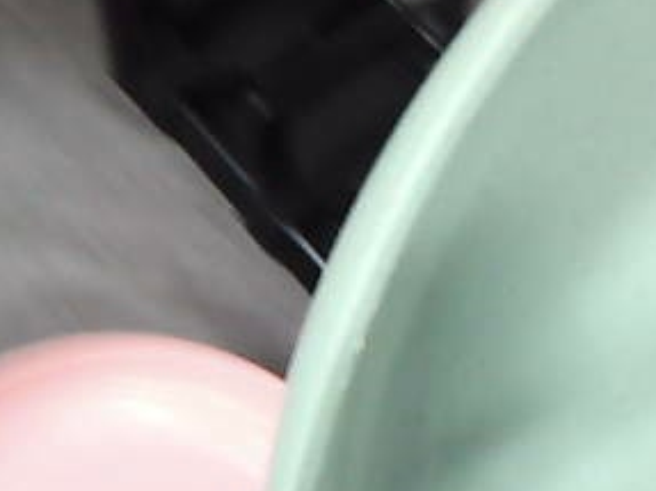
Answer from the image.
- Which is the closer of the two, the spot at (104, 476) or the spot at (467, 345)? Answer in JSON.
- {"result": "spot at (467, 345)"}
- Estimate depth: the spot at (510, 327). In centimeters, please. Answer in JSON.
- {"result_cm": 14.4}
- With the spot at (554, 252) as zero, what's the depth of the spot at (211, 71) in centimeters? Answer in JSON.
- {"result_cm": 27.5}
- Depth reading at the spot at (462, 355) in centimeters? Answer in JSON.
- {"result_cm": 13.9}
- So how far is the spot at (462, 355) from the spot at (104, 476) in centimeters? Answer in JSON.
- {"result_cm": 25.9}
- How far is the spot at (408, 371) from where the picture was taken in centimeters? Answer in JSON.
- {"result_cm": 13.1}
